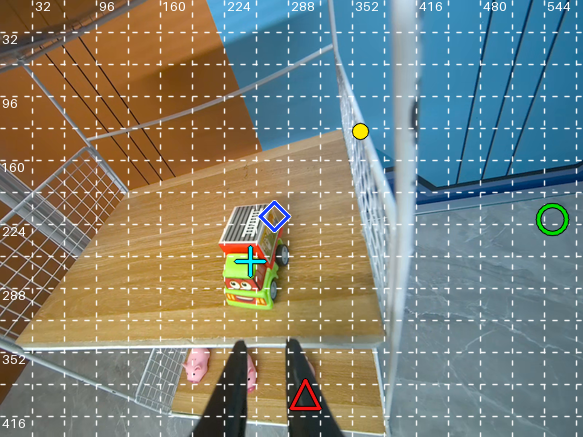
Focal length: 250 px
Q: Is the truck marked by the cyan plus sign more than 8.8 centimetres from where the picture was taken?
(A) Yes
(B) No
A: (A) Yes
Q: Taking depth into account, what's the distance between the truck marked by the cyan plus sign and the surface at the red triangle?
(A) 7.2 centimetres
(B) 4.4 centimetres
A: (A) 7.2 centimetres
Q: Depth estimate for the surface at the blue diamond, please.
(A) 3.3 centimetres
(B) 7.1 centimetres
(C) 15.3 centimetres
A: (C) 15.3 centimetres
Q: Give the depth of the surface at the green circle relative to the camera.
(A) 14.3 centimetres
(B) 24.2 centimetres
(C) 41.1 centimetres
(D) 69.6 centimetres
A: (C) 41.1 centimetres
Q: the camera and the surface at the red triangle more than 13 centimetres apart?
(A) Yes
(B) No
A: (B) No
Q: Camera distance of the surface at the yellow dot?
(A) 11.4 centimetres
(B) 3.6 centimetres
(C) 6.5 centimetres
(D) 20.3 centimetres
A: (A) 11.4 centimetres
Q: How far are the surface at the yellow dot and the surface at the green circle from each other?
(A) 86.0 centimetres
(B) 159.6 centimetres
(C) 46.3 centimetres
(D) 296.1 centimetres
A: (C) 46.3 centimetres
